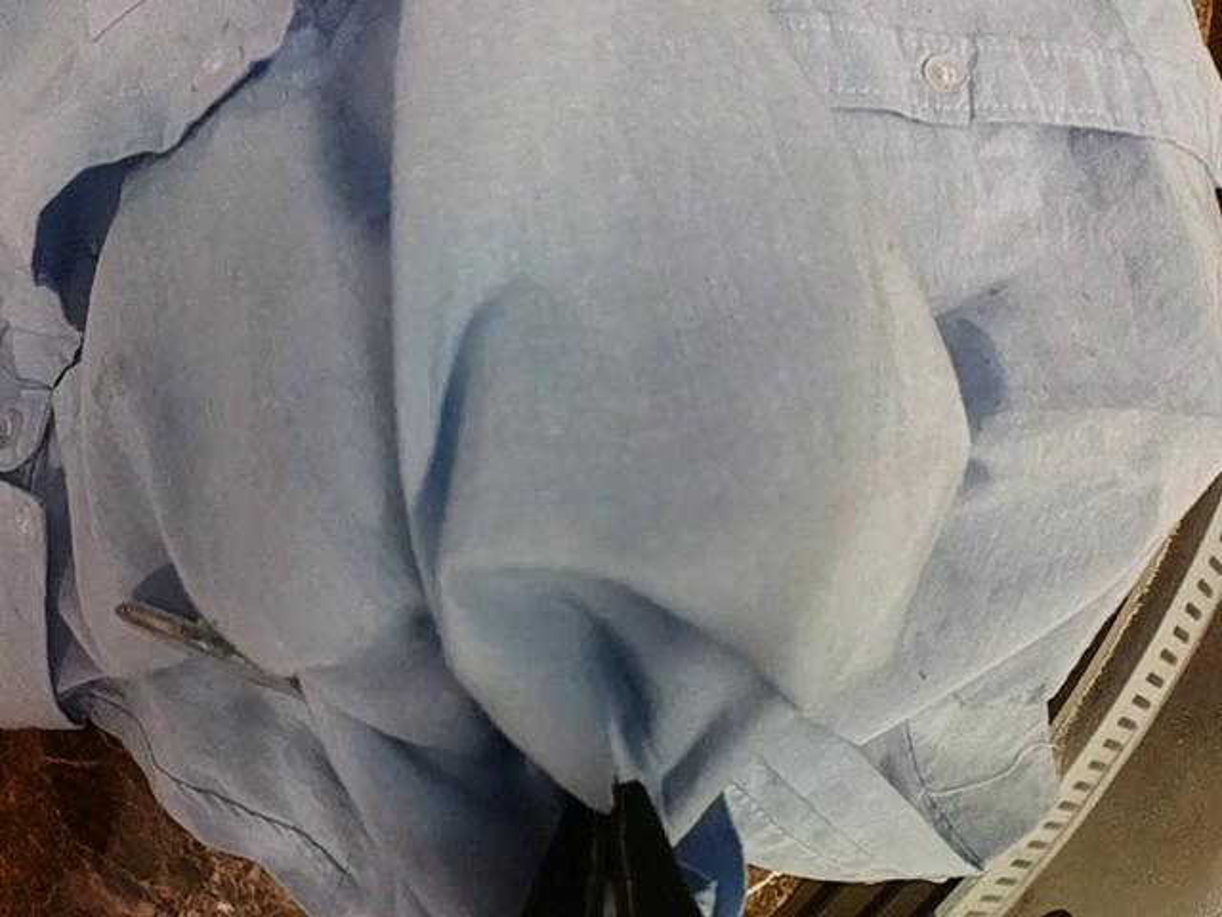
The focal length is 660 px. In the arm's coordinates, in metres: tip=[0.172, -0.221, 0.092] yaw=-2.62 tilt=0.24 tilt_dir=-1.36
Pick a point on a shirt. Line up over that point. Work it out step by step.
Shirt: at (690, 400)
Spot straight below the gripper: (610, 808)
Error right in the picture ~ 0.015 m
Error up in the picture ~ 0.060 m
Picture right, in the arm's axes = (cos(yaw), sin(yaw)) = (cos(-2.62), sin(-2.62)) = (-0.867, -0.498)
Picture up, in the arm's axes = (-sin(yaw), cos(yaw)) = (0.498, -0.867)
Move = error right * picture right + error up * picture up = 0.015 * (-0.867, -0.498) + 0.060 * (0.498, -0.867) = (0.017, -0.059) m
Goal = tip + move = (0.172, -0.221) + (0.017, -0.059) = (0.189, -0.280) m
Length of the move = sqrt(0.017**2 + (-0.059)**2) = 0.061 m
Lined up already (within 0.02 m)? 0.061 >= 0.02, so no
